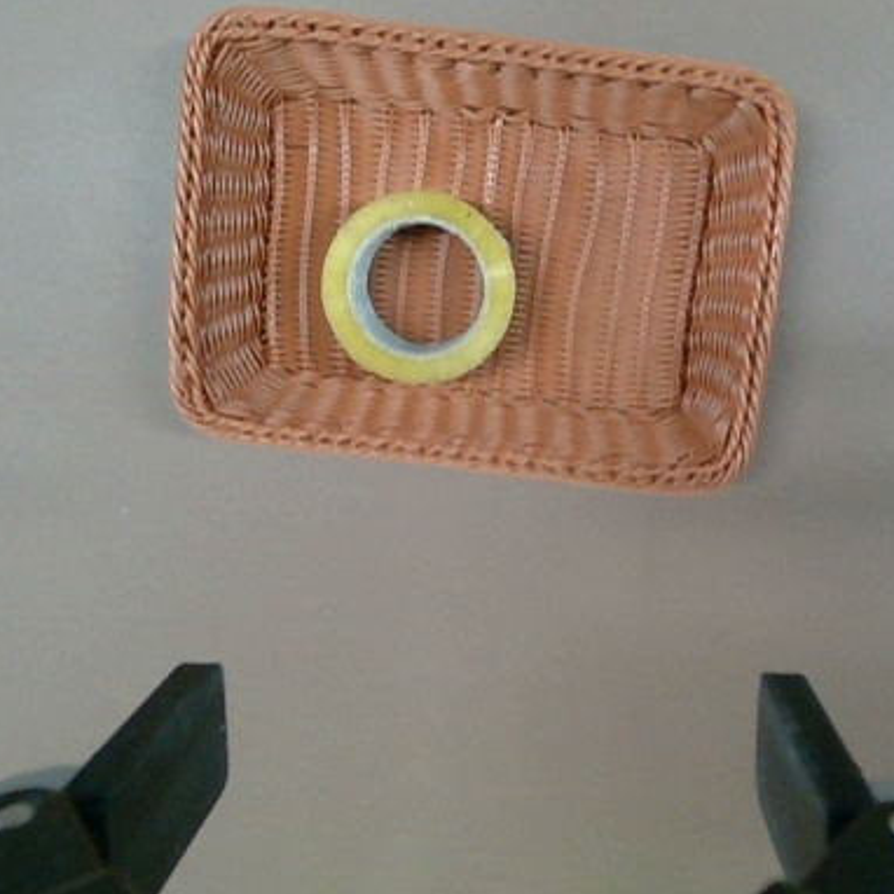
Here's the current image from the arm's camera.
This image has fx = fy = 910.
[request] If I'm setting the brown basket located at (x=633, y=172) down, will it need less room than the tape?
[reply] No.
[request] For a close-range photo scan at the same distance, which of the tape or the brown basket located at (x=633, y=172) would take more shots to cover completely?
[reply] The brown basket.
